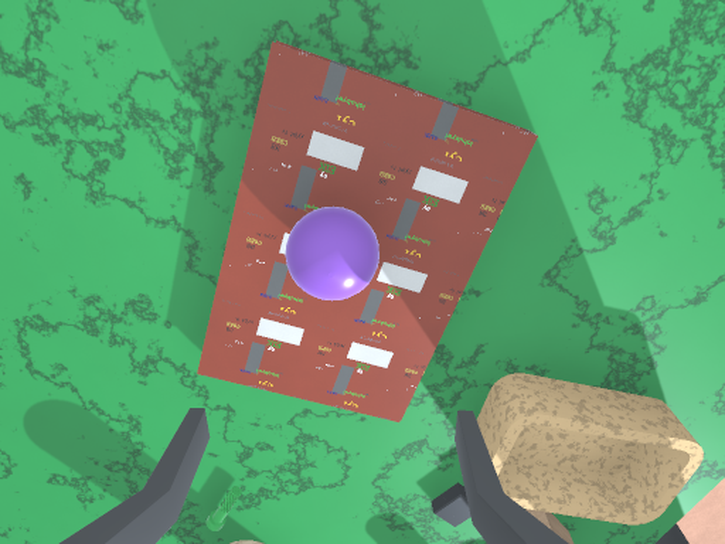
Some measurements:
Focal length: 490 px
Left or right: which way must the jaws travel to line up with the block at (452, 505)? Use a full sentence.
Relative to my fingers, the block at (452, 505) is on my right.
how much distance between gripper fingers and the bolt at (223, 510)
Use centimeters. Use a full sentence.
The distance from the fingertips to the bolt at (223, 510) is 25.0 cm.
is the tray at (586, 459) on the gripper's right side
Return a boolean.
True
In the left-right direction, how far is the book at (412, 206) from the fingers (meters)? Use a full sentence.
The lateral shift required before the jaws line up with the book at (412, 206) is 0.032 m right.
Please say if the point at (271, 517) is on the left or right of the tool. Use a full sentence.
Relative to my fingers, the point at (271, 517) is on my left.
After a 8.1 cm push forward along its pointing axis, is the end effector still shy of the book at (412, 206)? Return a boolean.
True
